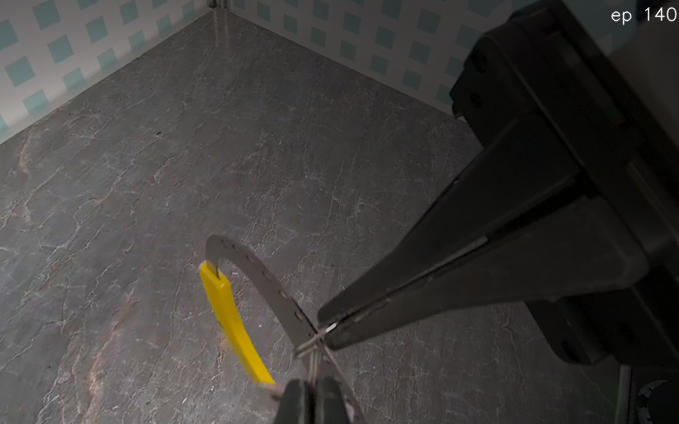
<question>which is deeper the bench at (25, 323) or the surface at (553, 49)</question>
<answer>bench at (25, 323)</answer>
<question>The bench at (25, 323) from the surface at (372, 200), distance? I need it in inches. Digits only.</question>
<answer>14.7</answer>
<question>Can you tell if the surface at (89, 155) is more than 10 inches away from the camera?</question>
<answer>yes</answer>
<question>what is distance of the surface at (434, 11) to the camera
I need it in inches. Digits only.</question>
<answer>23.1</answer>
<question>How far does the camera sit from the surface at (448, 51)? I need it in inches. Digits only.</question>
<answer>24.4</answer>
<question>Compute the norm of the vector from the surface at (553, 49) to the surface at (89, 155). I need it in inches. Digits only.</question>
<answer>20.7</answer>
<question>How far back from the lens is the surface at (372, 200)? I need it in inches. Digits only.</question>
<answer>20.5</answer>
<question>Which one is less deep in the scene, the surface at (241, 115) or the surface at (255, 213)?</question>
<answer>surface at (255, 213)</answer>
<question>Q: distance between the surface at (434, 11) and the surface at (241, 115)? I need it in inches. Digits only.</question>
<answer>12.1</answer>
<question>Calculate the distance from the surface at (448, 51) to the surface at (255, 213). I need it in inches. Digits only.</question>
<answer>14.5</answer>
